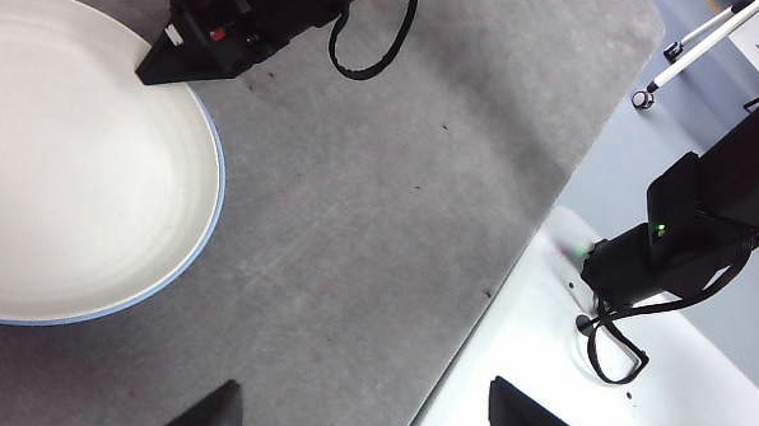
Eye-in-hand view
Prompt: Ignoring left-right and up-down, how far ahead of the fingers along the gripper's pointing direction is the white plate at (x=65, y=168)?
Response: ~8.5 inches

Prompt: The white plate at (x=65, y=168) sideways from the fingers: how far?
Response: left by 6.7 inches

